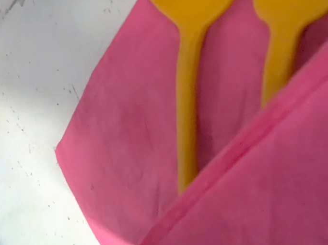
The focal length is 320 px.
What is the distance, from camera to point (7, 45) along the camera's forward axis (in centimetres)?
21.5

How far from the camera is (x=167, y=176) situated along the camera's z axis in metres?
0.14

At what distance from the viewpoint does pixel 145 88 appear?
0.442 feet

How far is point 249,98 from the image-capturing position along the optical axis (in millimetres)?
108

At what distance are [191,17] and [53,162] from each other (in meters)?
0.14

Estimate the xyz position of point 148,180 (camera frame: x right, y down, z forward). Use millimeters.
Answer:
(-8, 25, 148)

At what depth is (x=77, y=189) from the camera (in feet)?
0.61

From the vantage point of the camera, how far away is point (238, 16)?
10.5 cm

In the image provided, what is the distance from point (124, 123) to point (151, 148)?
0.71 inches

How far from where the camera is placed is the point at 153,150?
14.1cm

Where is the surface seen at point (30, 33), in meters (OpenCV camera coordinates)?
(-0.083, -0.052, 0.192)

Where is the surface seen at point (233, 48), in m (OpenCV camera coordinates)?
(0.021, -0.022, 0.108)

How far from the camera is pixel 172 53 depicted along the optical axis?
0.12 metres

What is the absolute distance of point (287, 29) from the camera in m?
0.09

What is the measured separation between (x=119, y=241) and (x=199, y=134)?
0.271 ft
